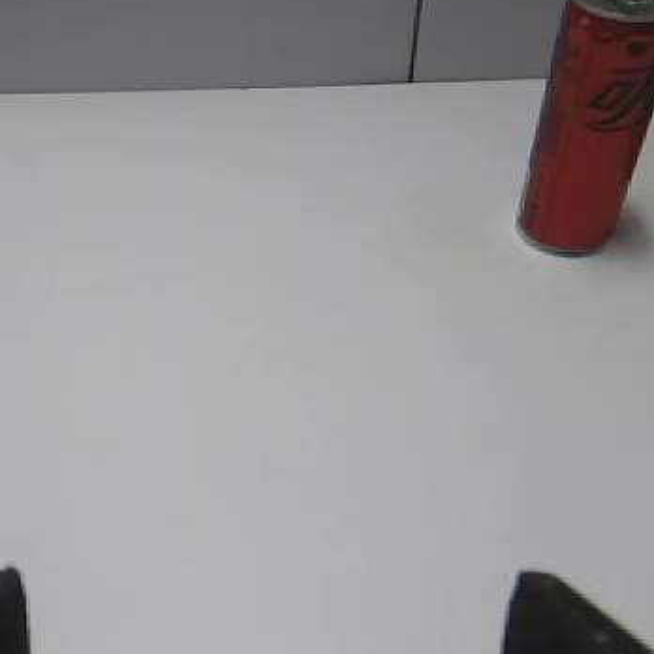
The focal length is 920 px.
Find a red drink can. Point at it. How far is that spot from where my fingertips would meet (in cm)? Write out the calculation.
Where the fingertips would meet: at (262, 644), depth: about 12.0 cm
Red drink can: at (619, 32), depth: about 43.8 cm
Forward = object depth - fingertip depth = 43.8 - 12.0 = 31.8 cm
Right of the fingertips: about 17.3 cm
Down from the fingertips: about -20.3 cm
Total distance = sqrt(forward^2 + right^2 + down^2) = sqrt(31.8^2 + 17.3^2 + (-20.3)^2) = 41.5 cm
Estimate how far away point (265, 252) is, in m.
0.54
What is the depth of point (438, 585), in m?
0.39
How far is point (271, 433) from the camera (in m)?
0.45
